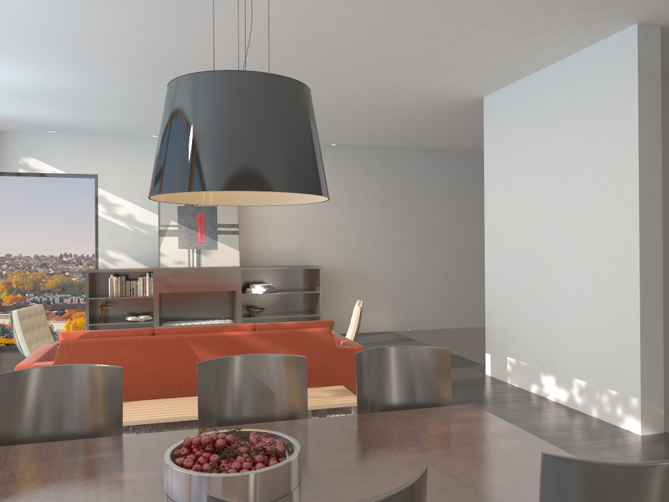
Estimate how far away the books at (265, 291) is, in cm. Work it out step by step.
Opposite edges: (245, 290), (275, 290)
True size ≈ 46.2 cm
Size in pixels = 275 − 245 = 30 px
Focal length ≈ 580 px
Distance = focal length × true size / size in pixels = 580 × 46.2 / 30 = 893.2 cm
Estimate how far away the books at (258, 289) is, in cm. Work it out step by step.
Opposite edges: (245, 291), (274, 289)
True size ≈ 45.1 cm
Size in pixels = √((274 − 245)² + (291 − 289)²) = 29 px
Distance = focal length × true size / size in pixels = 580 × 45.1 / 29 = 902.0 cm
